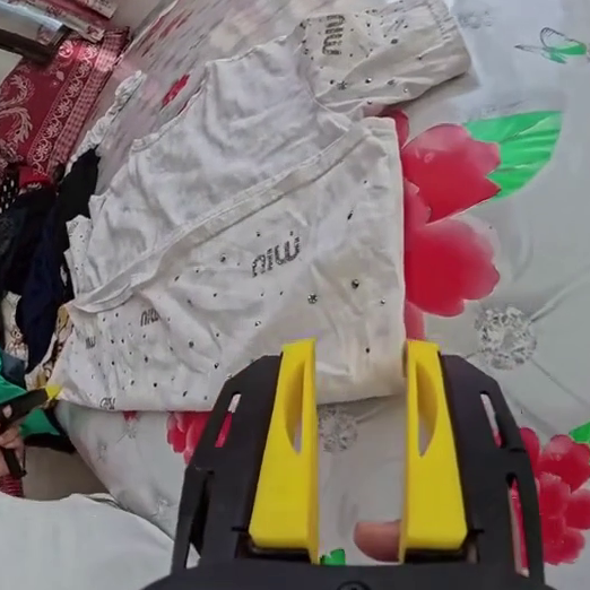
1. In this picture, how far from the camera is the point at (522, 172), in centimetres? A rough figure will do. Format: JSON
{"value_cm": 17}
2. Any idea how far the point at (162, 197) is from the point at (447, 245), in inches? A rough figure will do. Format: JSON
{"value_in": 17}
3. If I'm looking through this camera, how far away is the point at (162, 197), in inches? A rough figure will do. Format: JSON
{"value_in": 18}
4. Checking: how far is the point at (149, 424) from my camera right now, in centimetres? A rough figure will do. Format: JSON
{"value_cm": 36}
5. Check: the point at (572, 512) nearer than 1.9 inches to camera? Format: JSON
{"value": false}
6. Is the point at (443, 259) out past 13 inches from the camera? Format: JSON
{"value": false}
